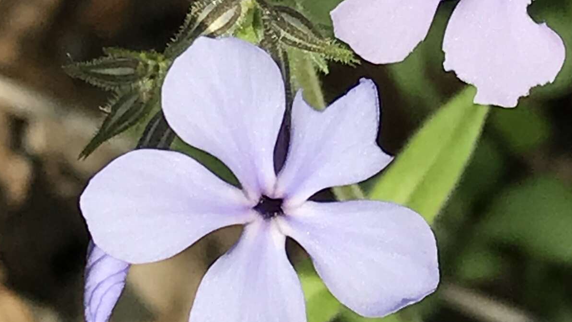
I'd like the distance from the camera to the five-petaled flower @ (263,206).
Options: 2.2 cm | 7.6 cm | 14.0 cm | 4.1 cm
14.0 cm
What's the distance from my viewpoint to the pale purple petal @ (157,205)?
Options: 25.1 cm | 7.3 cm | 13.6 cm
13.6 cm
depth of the point at (483,33)
Options: 21.6 cm | 13.8 cm
13.8 cm
So how far is the pale purple petal @ (157,205) from the five-petaled flower @ (263,206)? In cm, please.
0.9 cm.
Camera distance of the point at (335,242)?
Options: 43.2 cm | 24.4 cm | 13.8 cm | 76.5 cm
13.8 cm
What's the depth to the point at (351,257)?
Options: 9.4 cm | 4.4 cm | 6.4 cm | 13.7 cm
13.7 cm
what depth is the point at (120,78) at
Options: 26.0 cm | 15.4 cm
15.4 cm
How far would I have to move to get from the point at (120,78) to the point at (335,242) in a straight line? In cm, please.
2.7 cm.
